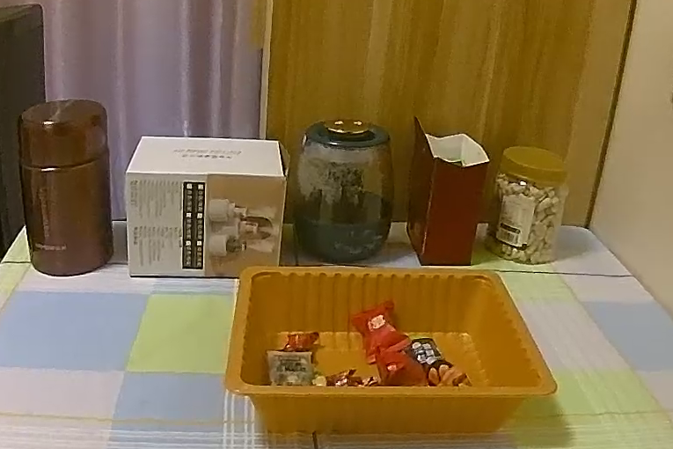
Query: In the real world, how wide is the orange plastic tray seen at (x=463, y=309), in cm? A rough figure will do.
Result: 28 cm.
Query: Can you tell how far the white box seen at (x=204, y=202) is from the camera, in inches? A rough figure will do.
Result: 28 in.
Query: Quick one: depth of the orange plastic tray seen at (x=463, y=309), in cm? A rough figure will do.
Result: 71 cm.
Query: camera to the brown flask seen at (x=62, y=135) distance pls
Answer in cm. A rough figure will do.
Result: 66 cm.
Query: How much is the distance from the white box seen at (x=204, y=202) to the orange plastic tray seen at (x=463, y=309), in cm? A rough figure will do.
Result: 31 cm.
